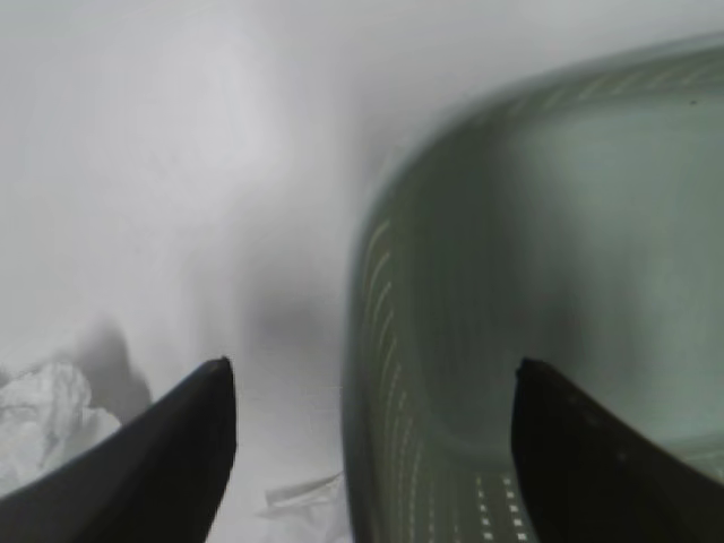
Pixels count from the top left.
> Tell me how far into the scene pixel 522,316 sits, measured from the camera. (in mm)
Its depth is about 178 millimeters.
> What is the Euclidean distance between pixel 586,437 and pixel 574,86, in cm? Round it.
I get 11 centimeters.
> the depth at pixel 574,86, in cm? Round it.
The depth is 16 centimeters.
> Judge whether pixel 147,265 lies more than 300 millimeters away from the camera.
no
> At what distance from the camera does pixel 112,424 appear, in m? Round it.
I'd estimate 0.16 meters.
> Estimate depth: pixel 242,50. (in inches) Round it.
6 inches or so.
